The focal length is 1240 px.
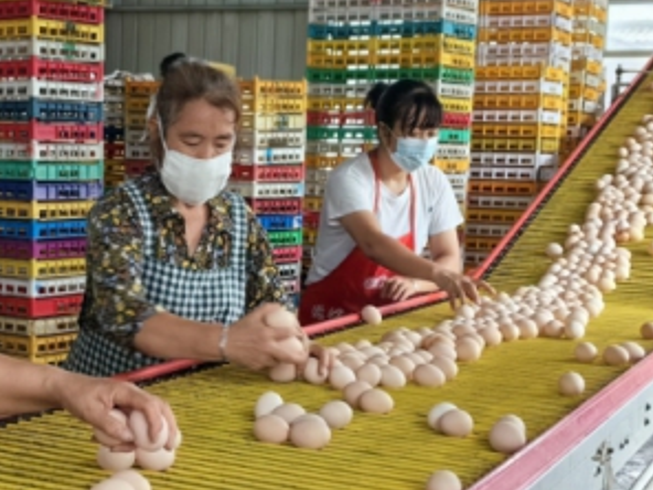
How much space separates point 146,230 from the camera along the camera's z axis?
10.0 ft

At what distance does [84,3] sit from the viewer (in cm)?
724

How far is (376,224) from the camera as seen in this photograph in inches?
183

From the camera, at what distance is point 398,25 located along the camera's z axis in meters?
8.67

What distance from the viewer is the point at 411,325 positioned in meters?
3.83

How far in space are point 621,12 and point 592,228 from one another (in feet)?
34.1

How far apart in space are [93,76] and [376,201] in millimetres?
3157

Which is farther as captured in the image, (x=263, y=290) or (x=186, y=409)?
(x=263, y=290)

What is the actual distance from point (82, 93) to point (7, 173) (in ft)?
2.17

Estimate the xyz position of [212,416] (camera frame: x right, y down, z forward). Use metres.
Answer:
(-0.23, 0.34, 2.46)

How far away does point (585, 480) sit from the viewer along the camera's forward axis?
252 cm

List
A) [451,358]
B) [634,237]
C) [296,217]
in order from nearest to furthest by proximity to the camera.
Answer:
1. [451,358]
2. [634,237]
3. [296,217]

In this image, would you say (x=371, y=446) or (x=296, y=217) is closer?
(x=371, y=446)

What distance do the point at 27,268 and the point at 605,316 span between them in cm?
385

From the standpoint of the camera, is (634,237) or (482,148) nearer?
(634,237)

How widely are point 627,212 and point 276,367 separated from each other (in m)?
3.16

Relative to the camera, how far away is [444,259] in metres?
5.17

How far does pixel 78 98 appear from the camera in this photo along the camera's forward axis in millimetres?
7215

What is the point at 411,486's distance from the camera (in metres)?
2.00

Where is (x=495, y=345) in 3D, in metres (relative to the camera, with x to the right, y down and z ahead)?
(0.46, 0.28, 3.51)

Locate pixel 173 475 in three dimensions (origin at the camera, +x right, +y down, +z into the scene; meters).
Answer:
(-0.25, 0.38, 2.02)

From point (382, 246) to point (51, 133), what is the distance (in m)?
3.14

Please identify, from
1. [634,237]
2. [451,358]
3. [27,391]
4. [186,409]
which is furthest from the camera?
[634,237]
